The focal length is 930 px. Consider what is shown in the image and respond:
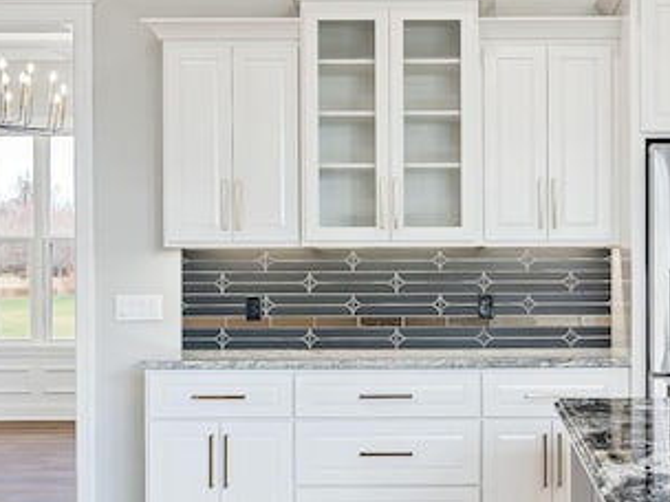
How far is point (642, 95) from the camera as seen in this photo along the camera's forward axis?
3.55 meters

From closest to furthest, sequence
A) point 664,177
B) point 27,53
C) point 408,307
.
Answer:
point 664,177 → point 408,307 → point 27,53

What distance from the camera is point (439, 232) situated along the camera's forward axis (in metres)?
3.89

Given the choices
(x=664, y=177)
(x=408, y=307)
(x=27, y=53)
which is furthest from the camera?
(x=27, y=53)

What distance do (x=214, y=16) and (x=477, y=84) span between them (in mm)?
1219

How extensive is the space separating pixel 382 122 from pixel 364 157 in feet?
0.55

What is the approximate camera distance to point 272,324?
4.33m

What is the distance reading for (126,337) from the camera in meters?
4.31

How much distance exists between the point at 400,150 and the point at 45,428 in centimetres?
455

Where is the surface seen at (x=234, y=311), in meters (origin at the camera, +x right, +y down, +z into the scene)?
(-0.44, 0.28, 4.34)

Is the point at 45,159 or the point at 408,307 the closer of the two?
the point at 408,307

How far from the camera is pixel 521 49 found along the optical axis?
153 inches

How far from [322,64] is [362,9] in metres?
0.28

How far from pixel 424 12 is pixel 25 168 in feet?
16.1

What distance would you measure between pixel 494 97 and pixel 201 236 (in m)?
1.37

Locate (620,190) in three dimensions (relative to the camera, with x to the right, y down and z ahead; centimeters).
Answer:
(118, -25, 375)

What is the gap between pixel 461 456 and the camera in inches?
143

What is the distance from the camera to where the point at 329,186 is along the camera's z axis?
13.1 feet

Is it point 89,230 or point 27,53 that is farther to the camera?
point 27,53

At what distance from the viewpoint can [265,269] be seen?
433 cm

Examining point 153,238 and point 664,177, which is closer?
point 664,177

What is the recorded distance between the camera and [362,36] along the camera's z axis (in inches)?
156

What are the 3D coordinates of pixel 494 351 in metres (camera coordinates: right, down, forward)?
(0.71, 0.44, 4.06)
